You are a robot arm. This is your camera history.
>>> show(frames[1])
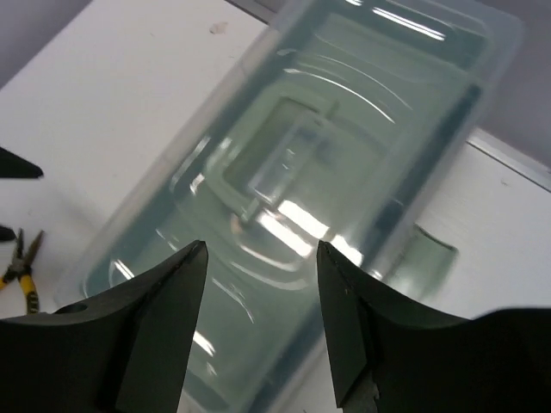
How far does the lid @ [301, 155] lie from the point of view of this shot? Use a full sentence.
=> The distance between the lens and the lid @ [301, 155] is 26.5 cm.
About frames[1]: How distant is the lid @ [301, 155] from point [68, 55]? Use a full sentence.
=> Between point [68, 55] and the lid @ [301, 155], the distance is 59.2 cm.
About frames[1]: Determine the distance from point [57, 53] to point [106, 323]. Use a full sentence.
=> distance from point [57, 53] to point [106, 323] is roughly 74.8 cm
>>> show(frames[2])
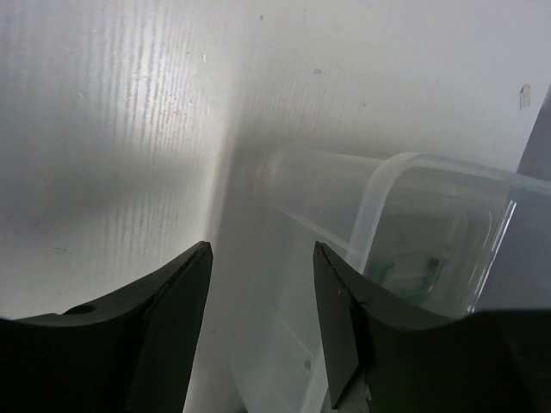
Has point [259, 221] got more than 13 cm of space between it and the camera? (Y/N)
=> Y
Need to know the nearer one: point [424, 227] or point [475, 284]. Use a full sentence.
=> Measured from the camera, the closer of point [424, 227] and point [475, 284] is point [424, 227].
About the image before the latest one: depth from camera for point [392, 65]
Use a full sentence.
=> Point [392, 65] has a depth from the camera of 27.9 cm.
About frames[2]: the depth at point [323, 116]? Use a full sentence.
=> The depth at point [323, 116] is 24.2 cm.
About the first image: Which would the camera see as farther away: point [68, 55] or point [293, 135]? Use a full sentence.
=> Comparing how far point [68, 55] and point [293, 135] are from the camera, the farther is point [68, 55].
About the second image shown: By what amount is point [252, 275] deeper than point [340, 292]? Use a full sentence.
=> The additional distance from the camera to point [252, 275], beyond point [340, 292], is 16.1 cm.
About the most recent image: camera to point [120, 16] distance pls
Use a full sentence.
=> In camera coordinates, point [120, 16] has a depth of 16.0 cm.
